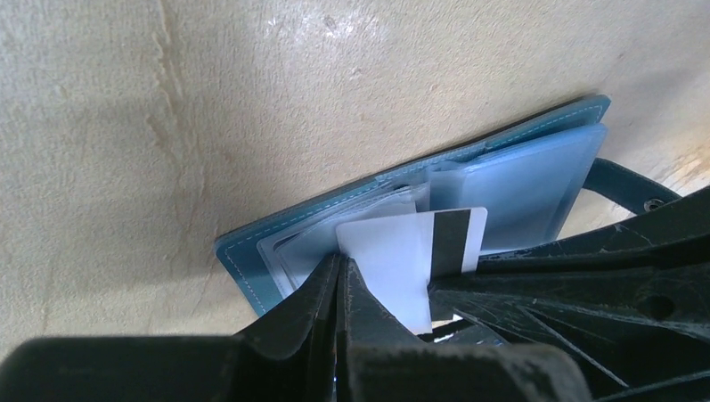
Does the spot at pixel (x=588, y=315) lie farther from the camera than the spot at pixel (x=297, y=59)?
Yes
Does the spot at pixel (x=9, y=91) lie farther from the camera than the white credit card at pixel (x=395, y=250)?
No
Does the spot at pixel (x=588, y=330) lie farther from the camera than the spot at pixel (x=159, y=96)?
Yes
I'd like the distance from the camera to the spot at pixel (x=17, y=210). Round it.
About 4 inches
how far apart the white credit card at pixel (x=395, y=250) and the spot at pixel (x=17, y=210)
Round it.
About 4 inches
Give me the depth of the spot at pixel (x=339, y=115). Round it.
About 4 inches
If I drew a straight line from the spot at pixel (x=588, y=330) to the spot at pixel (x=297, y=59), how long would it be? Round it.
About 5 inches
